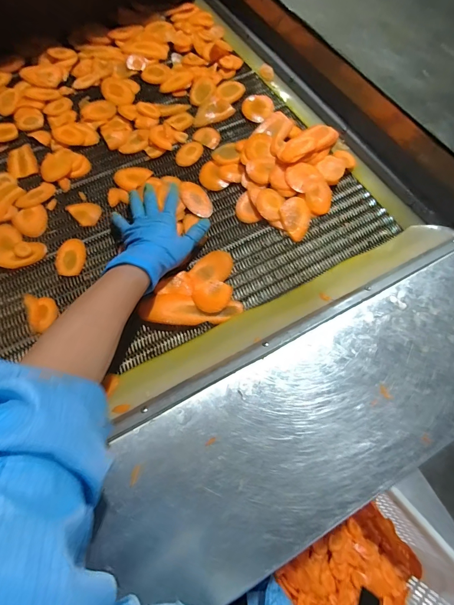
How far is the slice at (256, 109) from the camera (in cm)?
63.1
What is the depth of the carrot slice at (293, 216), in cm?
52.5
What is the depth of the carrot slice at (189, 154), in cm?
58.4
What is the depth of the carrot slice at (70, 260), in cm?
50.0
